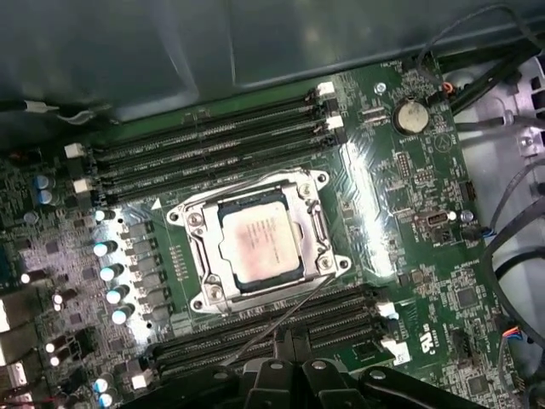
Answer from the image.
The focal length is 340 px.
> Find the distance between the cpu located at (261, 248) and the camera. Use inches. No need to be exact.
8 inches or so.
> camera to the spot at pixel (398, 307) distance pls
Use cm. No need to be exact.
Roughly 22 centimetres from the viewpoint.
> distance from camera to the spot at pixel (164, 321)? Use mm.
I'd say 208 millimetres.
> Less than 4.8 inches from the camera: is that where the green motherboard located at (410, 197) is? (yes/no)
No
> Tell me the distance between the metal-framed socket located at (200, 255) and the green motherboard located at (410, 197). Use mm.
Estimated: 139 millimetres.
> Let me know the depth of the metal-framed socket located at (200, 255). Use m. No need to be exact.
Maybe 0.21 metres.
